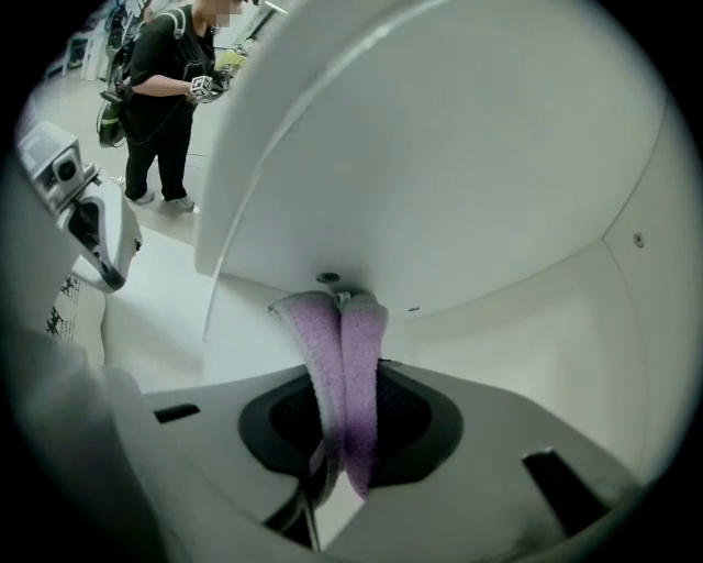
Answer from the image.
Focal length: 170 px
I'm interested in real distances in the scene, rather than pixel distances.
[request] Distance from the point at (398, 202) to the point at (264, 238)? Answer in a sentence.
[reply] That's roughly 61 millimetres.
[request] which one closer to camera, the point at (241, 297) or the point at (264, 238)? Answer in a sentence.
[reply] Pretty sure it's the point at (264, 238).
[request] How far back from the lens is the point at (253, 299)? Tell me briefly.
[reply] Around 98 millimetres.
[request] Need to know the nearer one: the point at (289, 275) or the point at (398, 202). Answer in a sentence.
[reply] I'd say the point at (398, 202).
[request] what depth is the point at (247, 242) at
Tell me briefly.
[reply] Approximately 71 millimetres.
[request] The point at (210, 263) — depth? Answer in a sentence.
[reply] I'd say 80 millimetres.
